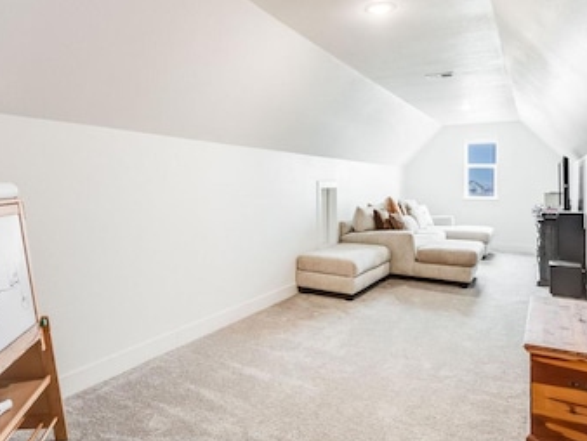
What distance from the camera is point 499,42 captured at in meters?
3.54

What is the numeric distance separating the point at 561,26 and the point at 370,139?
4.26 metres

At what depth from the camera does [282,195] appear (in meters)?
4.92

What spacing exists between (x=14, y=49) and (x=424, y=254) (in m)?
4.96

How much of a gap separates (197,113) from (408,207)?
4815mm

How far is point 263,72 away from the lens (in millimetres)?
3366

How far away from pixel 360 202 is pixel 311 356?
397 centimetres

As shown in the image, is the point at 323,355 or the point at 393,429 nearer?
the point at 393,429

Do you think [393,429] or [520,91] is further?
[520,91]

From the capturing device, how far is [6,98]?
2147 mm

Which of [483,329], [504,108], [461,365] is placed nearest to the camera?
[461,365]

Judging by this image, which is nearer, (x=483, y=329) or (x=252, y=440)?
(x=252, y=440)

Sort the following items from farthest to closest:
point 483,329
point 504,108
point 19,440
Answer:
point 504,108 → point 483,329 → point 19,440

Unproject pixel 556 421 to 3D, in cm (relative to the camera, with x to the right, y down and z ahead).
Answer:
(116, 88, 228)

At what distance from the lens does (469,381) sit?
307 centimetres

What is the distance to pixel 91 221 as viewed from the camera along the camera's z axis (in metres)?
2.75

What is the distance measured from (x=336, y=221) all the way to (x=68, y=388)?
4118mm

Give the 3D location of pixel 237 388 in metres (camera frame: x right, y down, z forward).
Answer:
(-0.36, 0.99, 2.84)

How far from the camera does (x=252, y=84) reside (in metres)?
3.41

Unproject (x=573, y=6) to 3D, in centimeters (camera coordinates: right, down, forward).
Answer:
(108, -84, 183)

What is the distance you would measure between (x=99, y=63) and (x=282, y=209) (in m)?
2.84

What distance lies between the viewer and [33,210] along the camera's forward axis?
2424mm

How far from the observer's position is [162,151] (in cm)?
328
